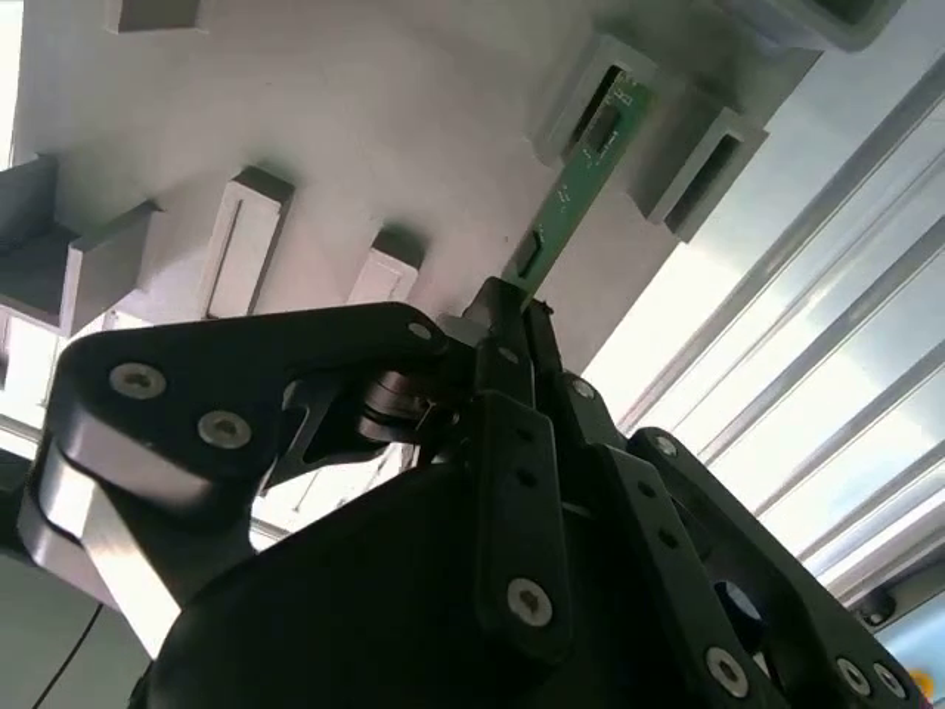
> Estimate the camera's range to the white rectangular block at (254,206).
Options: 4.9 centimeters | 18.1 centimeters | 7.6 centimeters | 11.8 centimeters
18.1 centimeters
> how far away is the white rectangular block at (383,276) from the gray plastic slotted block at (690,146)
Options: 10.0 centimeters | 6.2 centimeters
10.0 centimeters
